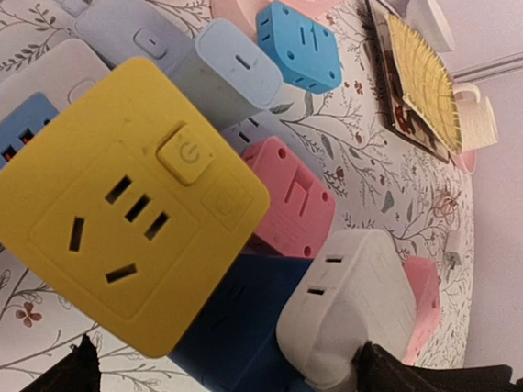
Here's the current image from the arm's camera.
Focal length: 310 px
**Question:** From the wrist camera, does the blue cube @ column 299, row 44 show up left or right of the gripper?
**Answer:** right

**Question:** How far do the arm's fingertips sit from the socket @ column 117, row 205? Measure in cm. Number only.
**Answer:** 6.3

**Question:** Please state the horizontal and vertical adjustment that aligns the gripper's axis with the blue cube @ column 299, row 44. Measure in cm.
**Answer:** right 4.5 and up 10.5

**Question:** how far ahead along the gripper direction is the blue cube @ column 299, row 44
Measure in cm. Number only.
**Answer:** 14.1

